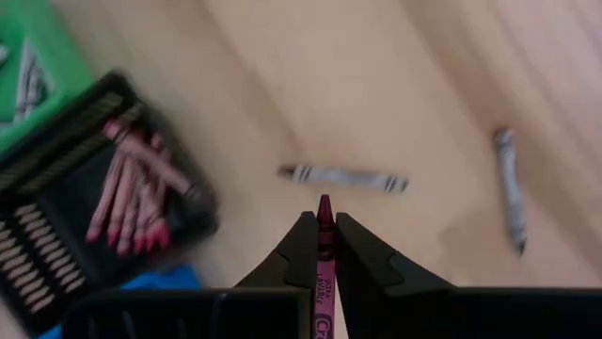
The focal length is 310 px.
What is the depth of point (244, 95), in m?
0.224
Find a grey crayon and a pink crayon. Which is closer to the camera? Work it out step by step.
Grey crayon: pixel (504, 141), depth ≈ 20.9 cm
Pink crayon: pixel (111, 180), depth ≈ 23.0 cm
Depths: 20.9 < 23.0
Closer to the camera: grey crayon
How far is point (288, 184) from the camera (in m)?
0.227
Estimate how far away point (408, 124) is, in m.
0.216
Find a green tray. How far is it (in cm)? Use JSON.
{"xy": [30, 20], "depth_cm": 20.8}
